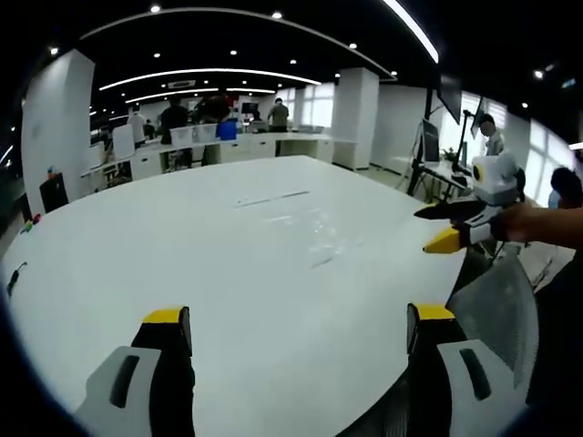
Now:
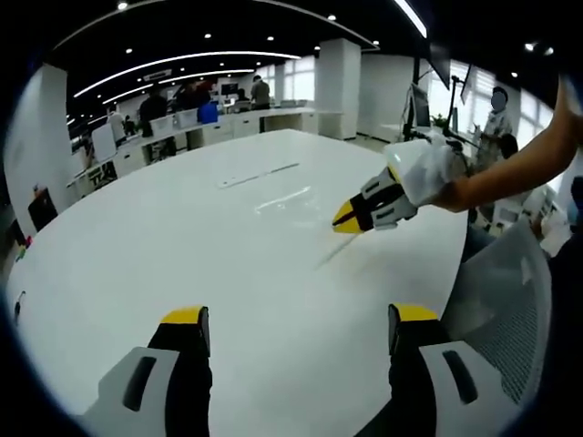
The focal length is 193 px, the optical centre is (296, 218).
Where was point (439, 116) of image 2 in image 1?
[450, 149]
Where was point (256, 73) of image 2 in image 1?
[277, 95]
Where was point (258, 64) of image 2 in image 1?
[279, 86]
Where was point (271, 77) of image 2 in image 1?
[291, 101]
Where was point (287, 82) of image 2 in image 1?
[306, 107]
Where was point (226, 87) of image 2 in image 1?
[246, 106]
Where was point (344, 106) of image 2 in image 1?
[359, 135]
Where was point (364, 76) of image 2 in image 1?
[381, 107]
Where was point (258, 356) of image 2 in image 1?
[252, 358]
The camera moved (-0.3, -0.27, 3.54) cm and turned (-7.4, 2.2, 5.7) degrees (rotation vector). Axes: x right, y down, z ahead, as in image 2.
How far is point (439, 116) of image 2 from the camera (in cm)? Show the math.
In image 1: (450, 149)
Lens distortion: too large to triangulate
Depth by eye ≈ 245.3 cm
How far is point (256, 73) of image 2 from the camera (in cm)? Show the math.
In image 1: (277, 95)
Lens distortion: too large to triangulate
Depth by eye ≈ 563.1 cm
